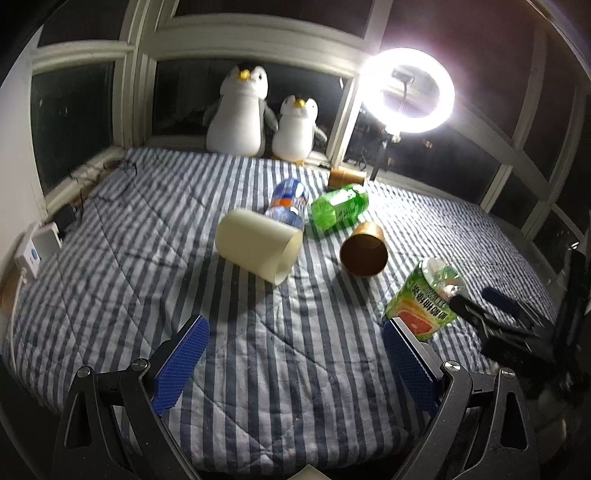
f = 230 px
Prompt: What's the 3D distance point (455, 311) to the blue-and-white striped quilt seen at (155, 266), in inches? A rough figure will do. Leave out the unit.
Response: 14

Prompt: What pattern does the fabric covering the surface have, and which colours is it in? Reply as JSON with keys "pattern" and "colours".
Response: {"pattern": "stripes", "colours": ["dark blue-grey", "white"]}

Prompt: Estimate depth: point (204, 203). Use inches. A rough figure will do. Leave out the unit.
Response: 16

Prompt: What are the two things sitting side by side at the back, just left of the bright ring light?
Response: Two penguin plush toys

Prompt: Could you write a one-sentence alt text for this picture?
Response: Robot grippers reach over a cloth-covered surface scattered with containers, with two plush toys and a glowing ring light by the dark windows.

